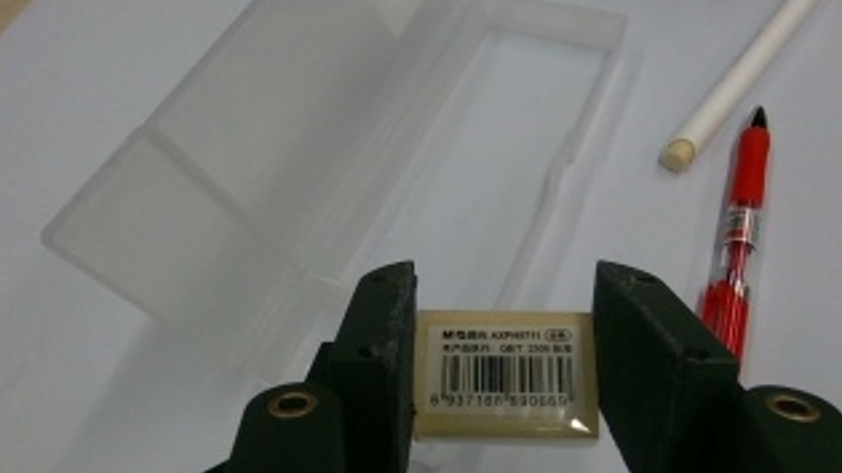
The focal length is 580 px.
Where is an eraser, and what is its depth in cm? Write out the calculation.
Position in the image: (506, 375)
Edges: (506, 311), (506, 436)
Size in the image = 436 - 311 = 125 px
Physical size ≈ 2.0 cm
Depth = focal length × physical size / size in the image = 580 × 2.0 / 125 = 9.3 cm
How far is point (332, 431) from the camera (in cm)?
6.4
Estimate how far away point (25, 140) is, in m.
0.291
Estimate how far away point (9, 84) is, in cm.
31.5
